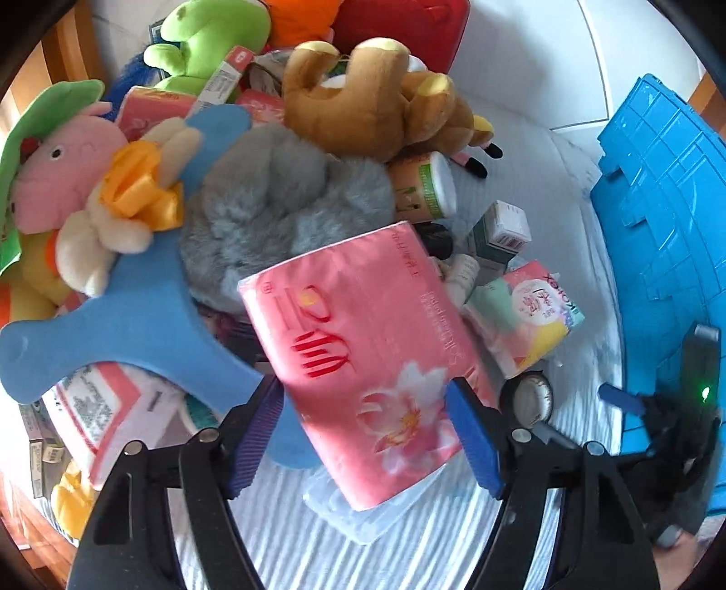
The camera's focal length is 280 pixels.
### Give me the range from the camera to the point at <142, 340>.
115 mm

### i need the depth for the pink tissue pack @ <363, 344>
112 mm

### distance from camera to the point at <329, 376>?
108 mm

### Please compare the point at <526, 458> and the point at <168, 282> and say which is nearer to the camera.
The point at <526, 458>

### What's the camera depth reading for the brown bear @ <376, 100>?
129 mm

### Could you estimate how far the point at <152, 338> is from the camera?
118 mm

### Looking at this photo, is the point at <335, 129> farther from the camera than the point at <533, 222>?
No

